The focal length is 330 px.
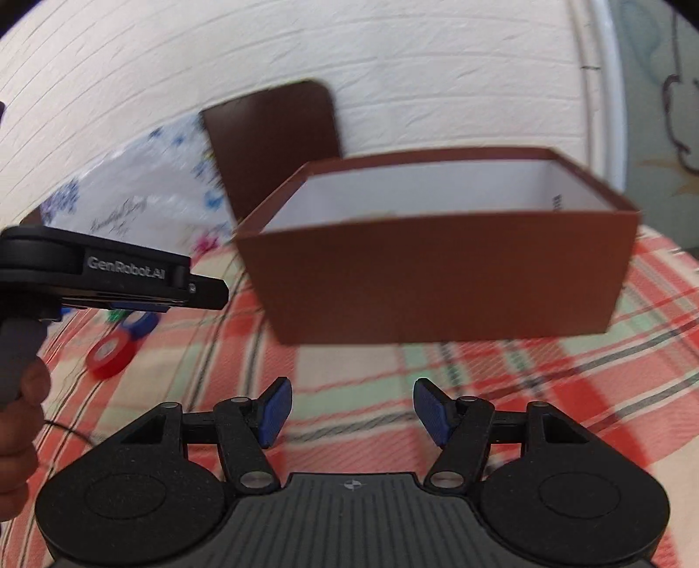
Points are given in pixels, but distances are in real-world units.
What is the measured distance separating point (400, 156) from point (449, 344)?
0.22 meters

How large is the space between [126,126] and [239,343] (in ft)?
1.69

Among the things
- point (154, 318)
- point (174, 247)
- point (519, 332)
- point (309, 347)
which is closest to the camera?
point (519, 332)

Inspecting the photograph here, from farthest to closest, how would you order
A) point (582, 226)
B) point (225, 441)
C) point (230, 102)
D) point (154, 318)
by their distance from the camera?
point (230, 102), point (154, 318), point (582, 226), point (225, 441)

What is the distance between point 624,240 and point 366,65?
463 millimetres

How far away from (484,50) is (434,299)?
0.50m

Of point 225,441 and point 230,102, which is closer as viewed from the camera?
point 225,441

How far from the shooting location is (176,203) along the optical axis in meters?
0.50

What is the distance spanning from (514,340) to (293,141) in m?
0.43

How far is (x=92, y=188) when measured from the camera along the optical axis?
1.515ft

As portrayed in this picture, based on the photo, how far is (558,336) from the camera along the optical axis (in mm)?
218

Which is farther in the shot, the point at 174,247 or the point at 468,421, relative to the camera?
the point at 174,247

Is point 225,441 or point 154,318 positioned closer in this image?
point 225,441

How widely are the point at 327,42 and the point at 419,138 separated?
0.23m

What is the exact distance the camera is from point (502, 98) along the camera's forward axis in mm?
442

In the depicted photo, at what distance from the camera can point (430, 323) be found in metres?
0.23

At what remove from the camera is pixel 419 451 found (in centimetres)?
16.7

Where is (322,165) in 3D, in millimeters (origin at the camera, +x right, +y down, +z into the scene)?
(-38, -162, 349)

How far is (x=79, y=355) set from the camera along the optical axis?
33.4 cm

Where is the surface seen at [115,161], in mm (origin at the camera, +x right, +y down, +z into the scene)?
(-455, -275, 444)

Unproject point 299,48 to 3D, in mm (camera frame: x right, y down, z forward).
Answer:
(-91, -418, 397)

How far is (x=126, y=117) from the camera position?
42.0 centimetres

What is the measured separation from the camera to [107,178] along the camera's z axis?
45.8 cm
